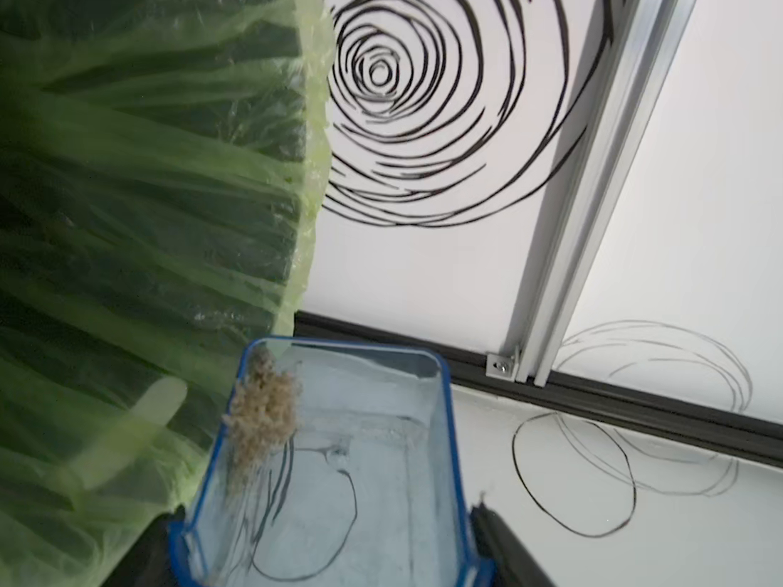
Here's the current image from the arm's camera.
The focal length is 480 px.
offset to the green bag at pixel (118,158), gripper frame (inches): 4.0 left; 1.0 up; 6.5 forward
